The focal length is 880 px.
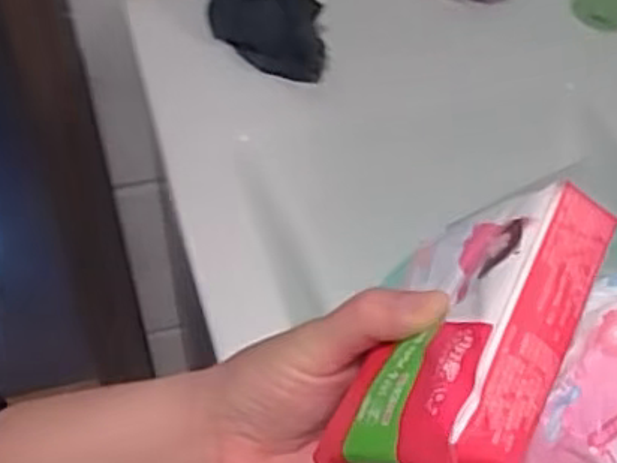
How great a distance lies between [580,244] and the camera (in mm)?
265

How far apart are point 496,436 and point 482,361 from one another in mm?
22

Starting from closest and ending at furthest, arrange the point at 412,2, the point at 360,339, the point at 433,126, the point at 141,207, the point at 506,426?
the point at 506,426, the point at 360,339, the point at 433,126, the point at 412,2, the point at 141,207

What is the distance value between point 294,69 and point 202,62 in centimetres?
8.7

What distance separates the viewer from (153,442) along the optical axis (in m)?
0.331

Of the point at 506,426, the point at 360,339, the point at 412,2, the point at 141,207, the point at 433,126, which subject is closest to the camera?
the point at 506,426

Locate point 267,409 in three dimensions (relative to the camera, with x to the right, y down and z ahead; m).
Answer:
(-0.015, 0.066, 0.318)

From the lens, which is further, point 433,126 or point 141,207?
point 141,207

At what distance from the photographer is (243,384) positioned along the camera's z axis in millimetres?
324

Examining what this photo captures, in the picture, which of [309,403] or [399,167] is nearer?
[309,403]

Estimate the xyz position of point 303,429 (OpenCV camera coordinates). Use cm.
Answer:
(-0.2, 7.4, 32.0)

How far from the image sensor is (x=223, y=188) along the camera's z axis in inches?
30.34

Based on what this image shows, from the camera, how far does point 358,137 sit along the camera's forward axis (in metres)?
0.753

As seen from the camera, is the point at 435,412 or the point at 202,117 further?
the point at 202,117

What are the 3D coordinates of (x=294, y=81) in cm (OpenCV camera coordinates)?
(-1.2, -13.0, 78.6)

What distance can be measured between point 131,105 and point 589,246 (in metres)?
0.719

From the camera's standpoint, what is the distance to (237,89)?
776 mm

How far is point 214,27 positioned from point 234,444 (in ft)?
1.799

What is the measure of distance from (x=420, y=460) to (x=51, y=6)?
0.740 m

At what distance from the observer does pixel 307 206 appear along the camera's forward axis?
30.58 inches

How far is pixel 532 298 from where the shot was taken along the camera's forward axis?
0.252 metres

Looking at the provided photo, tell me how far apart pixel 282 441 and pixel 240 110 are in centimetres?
47.2

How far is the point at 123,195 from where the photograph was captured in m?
1.035
